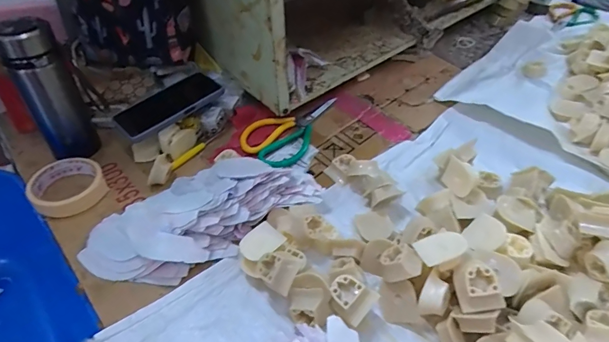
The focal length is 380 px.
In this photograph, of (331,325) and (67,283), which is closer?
(331,325)

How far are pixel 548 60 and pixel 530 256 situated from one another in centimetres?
50.5

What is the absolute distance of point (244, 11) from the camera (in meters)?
0.528

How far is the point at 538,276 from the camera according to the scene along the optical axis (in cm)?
38.2

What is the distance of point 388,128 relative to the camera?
2.063 feet

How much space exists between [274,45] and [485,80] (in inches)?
17.30

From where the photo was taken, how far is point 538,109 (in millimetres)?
635

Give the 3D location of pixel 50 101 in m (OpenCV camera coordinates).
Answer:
(-0.359, -0.099, 0.533)

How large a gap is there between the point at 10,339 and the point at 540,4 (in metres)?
1.271

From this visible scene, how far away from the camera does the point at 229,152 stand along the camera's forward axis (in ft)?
1.879

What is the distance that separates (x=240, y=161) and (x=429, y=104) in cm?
35.0

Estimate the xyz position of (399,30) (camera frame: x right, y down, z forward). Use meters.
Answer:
(0.189, -0.279, 0.750)

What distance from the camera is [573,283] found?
0.379 metres

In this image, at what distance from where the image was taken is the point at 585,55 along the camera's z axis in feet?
2.276

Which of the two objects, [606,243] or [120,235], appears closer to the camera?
[606,243]

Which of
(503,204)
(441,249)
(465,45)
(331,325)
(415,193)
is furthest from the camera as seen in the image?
(465,45)

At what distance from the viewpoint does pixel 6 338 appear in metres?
0.654

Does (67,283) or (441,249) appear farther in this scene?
(67,283)

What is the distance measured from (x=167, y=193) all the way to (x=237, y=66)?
0.813 ft

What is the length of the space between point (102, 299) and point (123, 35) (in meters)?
0.362

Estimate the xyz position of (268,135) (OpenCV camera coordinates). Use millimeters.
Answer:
(-59, -58, 610)

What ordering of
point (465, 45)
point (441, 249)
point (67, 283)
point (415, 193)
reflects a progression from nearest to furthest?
1. point (441, 249)
2. point (415, 193)
3. point (67, 283)
4. point (465, 45)

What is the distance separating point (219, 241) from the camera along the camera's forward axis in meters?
0.471
